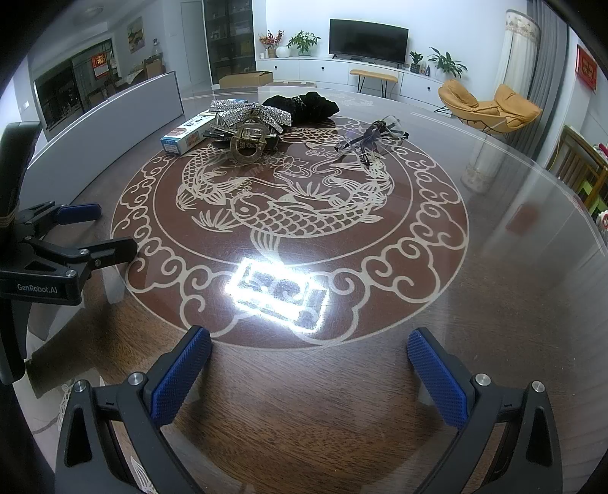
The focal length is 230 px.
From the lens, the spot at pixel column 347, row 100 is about 0.380 metres away.
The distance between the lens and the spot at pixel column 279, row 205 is 0.184 metres.
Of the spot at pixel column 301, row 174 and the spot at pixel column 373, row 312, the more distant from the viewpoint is the spot at pixel column 301, row 174.
